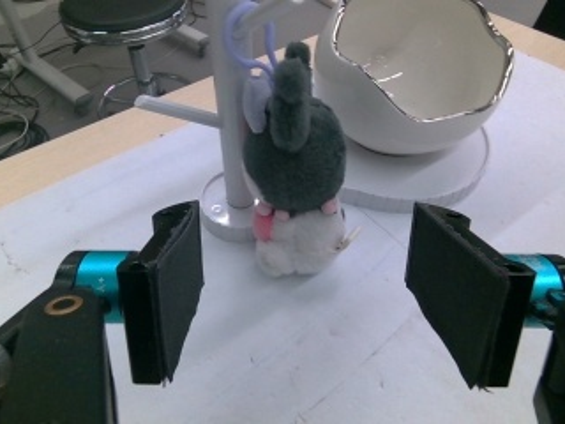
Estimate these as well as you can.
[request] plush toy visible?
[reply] Yep.
